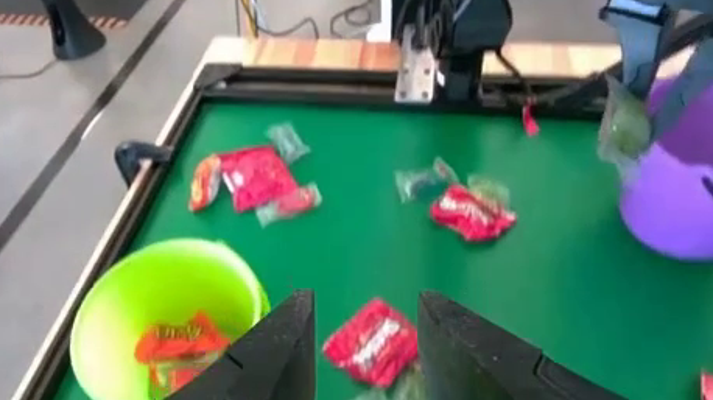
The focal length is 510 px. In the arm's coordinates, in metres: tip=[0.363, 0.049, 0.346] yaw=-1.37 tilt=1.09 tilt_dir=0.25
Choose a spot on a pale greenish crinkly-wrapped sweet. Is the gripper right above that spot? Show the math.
Pale greenish crinkly-wrapped sweet: pixel (626, 128)
Where the gripper would land: below the picture
Gap right in the picture ~ 0.139 m
Gap up in the picture ~ 0.151 m
Picture right, in the arm's axes = (cos(yaw), sin(yaw)) = (cos(-1.37), sin(-1.37)) = (0.199, -0.980)
Picture up, in the arm's axes = (-sin(yaw), cos(yaw)) = (0.980, 0.199)
Move = gap right * picture right + gap up * picture up = 0.139 * (0.199, -0.980) + 0.151 * (0.980, 0.199) = (0.176, -0.106) m
Goal = tip + move = (0.363, 0.049) + (0.176, -0.106) = (0.539, -0.057) m
Length of the move = sqrt(0.176**2 + (-0.106)**2) = 0.205 m
Lined up (within 0.02 m)? 0.205 >= 0.02, so no
